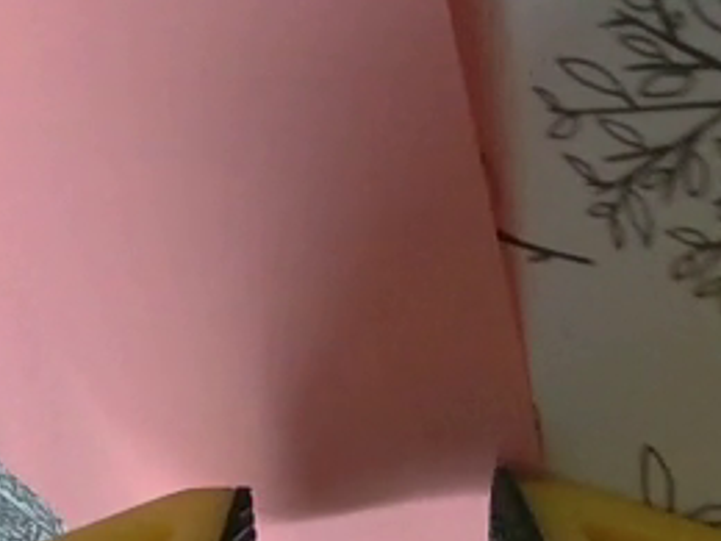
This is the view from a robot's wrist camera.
checking depth order, the spot at <109, 350> or the paper at <106, 9> nearer the camera? the paper at <106, 9>
What's the camera's distance to the spot at <237, 342>? 10.8 centimetres
The spot at <339, 198> or the spot at <18, 320>: which one is farther away from the camera? the spot at <18, 320>
What's the camera depth reading for the spot at <489, 217>? 8.1 centimetres
How far does the camera sit from the spot at <267, 228>? 9.6 centimetres
